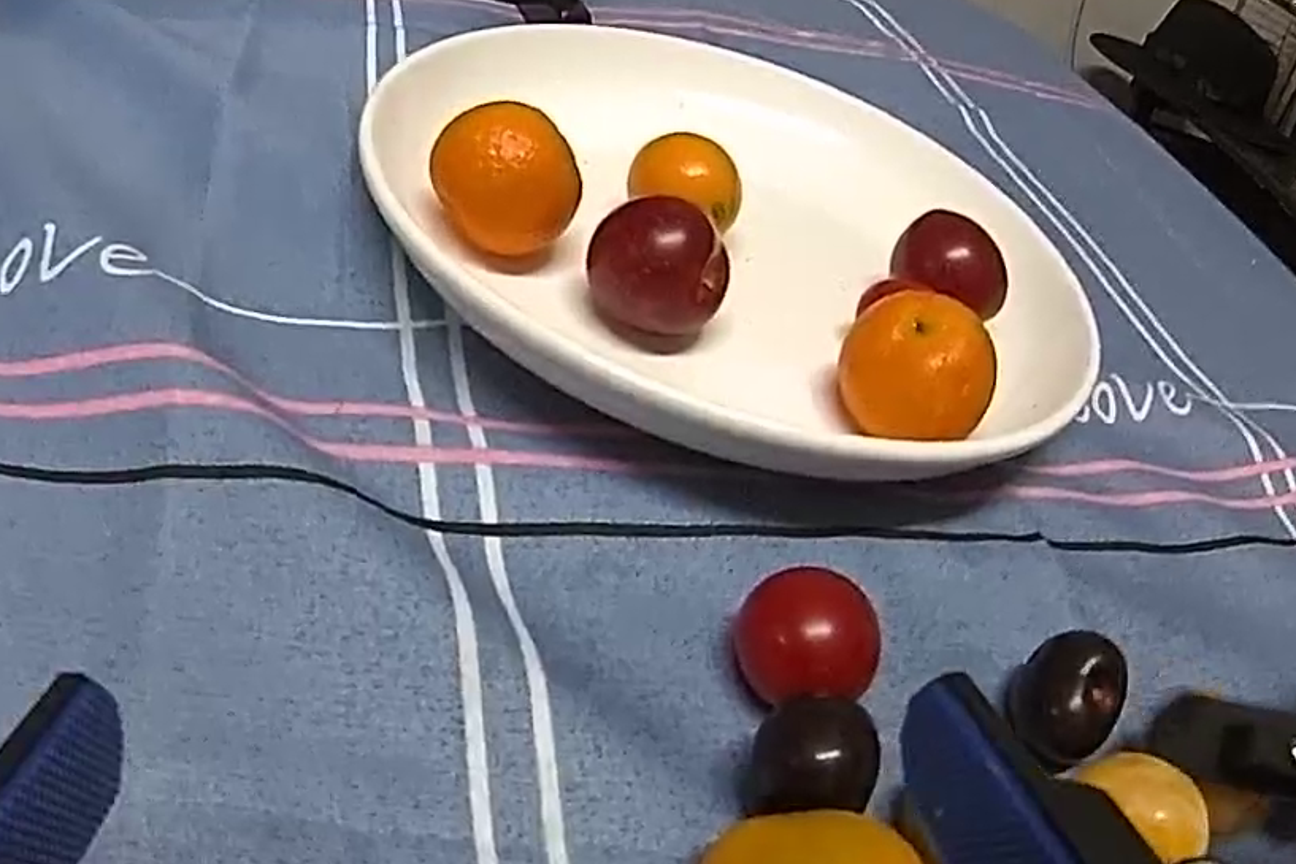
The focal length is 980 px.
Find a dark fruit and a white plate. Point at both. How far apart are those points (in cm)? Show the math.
Dark fruit: pixel (652, 257), depth ≈ 25.4 cm
White plate: pixel (838, 179), depth ≈ 37.5 cm
Offset in the image plane ≈ 11.0 cm
Depth offset = 37.5 - 25.4 = 12.1 cm
Total distance = √(offset in the image plane² + depth offset²) = √(11.0² + 12.1²) = 16.4 cm
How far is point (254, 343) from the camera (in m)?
0.256
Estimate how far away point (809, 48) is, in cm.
49.4
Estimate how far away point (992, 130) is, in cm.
46.2
